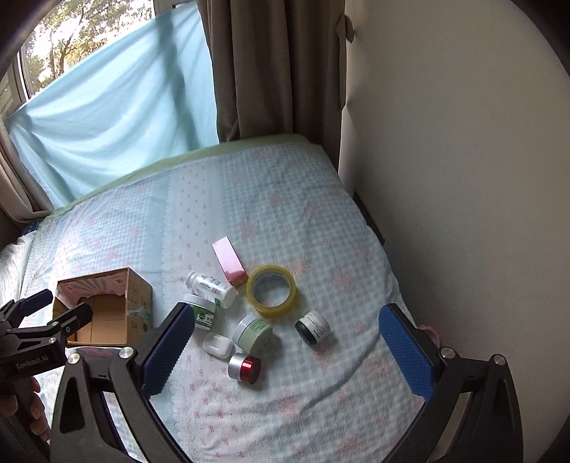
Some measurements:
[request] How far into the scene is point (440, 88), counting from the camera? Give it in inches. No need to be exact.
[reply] About 11 in.
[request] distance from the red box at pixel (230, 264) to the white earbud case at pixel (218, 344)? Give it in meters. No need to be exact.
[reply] About 0.16 m.
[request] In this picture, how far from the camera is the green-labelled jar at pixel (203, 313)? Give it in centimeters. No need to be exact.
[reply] About 37 cm.
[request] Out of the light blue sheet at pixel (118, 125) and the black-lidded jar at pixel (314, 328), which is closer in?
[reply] The black-lidded jar.
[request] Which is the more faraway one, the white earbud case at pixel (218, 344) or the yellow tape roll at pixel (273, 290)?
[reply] The yellow tape roll.
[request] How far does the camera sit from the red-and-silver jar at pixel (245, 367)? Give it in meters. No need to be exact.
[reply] About 0.32 m.
